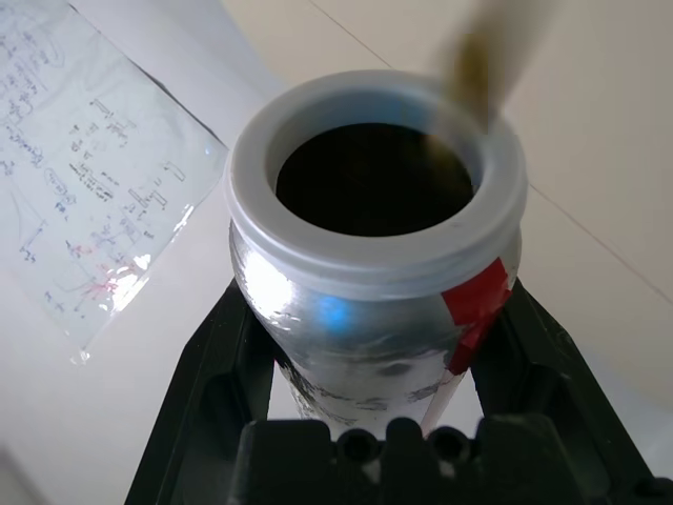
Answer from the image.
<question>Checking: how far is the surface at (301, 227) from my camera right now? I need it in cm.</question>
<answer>6.6 cm</answer>
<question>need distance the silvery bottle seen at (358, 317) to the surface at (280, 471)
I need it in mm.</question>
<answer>25 mm</answer>
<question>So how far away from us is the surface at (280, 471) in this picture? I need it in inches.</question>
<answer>2.3 in</answer>
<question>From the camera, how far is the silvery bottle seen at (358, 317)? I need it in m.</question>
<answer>0.066 m</answer>
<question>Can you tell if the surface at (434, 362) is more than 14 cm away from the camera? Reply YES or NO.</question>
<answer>NO</answer>
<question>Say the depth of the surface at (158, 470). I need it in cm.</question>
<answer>6.6 cm</answer>
